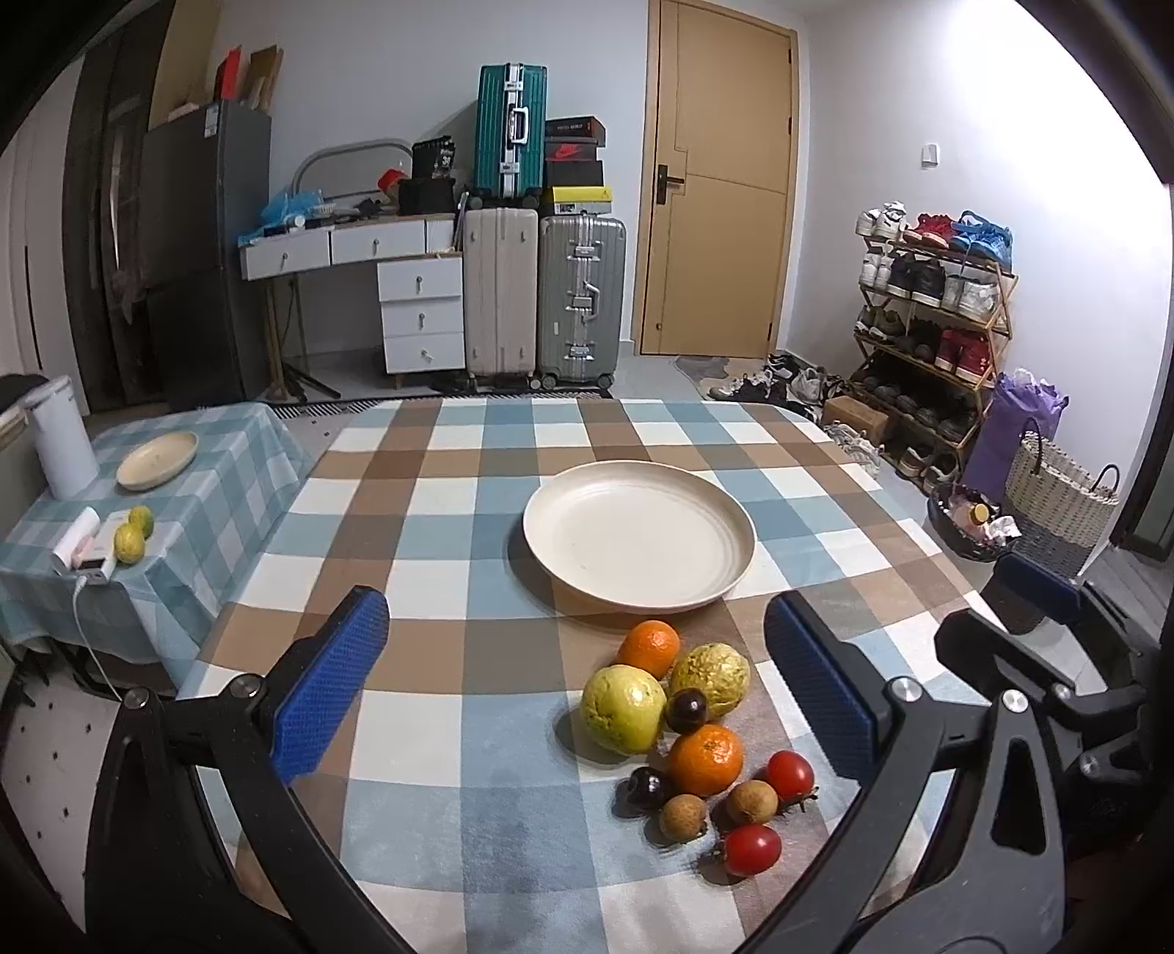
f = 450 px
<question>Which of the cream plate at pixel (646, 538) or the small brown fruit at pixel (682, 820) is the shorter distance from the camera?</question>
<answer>The small brown fruit.</answer>
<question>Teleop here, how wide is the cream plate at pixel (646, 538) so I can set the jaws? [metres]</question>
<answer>0.197 m.</answer>
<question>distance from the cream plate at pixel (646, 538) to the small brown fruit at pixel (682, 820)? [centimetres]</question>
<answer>25.3 cm.</answer>
